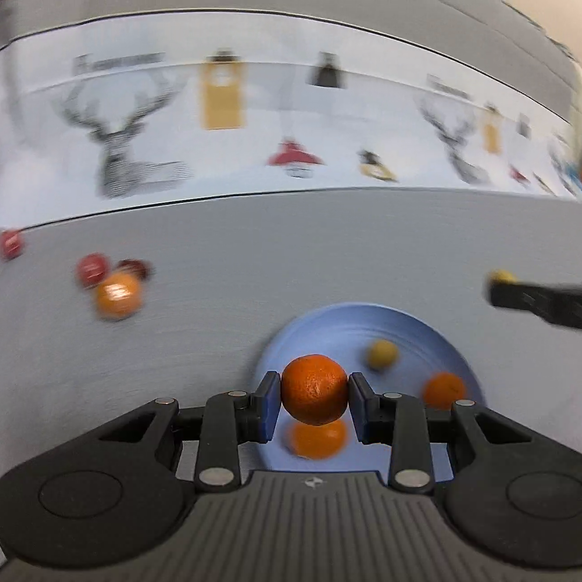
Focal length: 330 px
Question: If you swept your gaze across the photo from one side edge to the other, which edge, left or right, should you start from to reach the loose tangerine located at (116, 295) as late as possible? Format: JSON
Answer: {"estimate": "right"}

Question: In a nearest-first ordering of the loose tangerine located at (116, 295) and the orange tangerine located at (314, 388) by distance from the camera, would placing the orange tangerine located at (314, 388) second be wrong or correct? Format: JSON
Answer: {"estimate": "wrong"}

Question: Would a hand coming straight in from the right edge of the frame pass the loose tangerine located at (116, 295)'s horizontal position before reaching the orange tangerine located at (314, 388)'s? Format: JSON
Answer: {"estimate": "no"}

